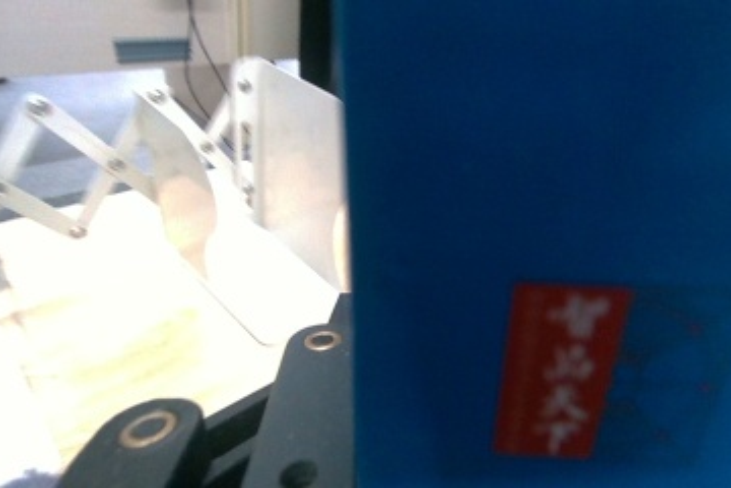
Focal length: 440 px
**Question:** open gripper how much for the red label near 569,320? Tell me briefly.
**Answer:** The real width of the red label near 569,320 is roughly 1.2 centimeters.

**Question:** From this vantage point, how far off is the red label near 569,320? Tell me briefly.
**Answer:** From the lens, the red label near 569,320 is about 4.8 centimeters away.

